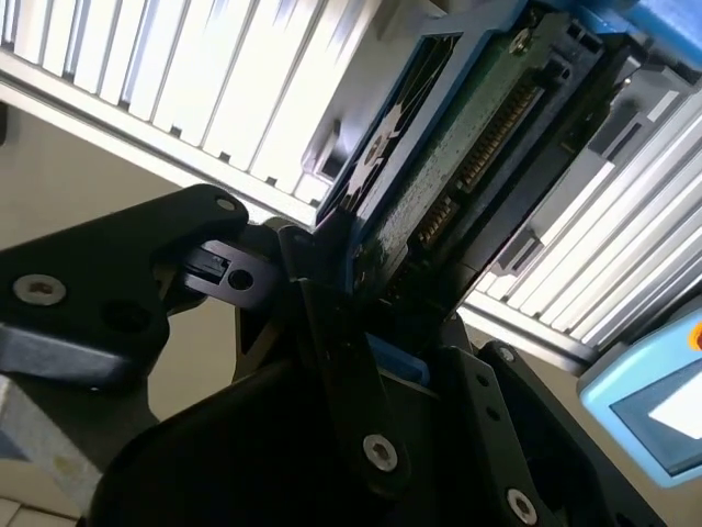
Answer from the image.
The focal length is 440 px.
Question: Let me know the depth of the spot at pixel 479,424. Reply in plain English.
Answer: Somewhere near 0.083 m.

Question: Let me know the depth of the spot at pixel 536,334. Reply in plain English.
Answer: Somewhere near 0.427 m.

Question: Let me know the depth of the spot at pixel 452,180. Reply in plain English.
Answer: Somewhere near 0.106 m.

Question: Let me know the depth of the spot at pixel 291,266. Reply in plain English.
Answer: Somewhere near 0.111 m.

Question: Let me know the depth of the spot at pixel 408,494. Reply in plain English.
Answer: Somewhere near 0.071 m.

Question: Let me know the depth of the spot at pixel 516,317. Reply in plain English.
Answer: Somewhere near 0.418 m.

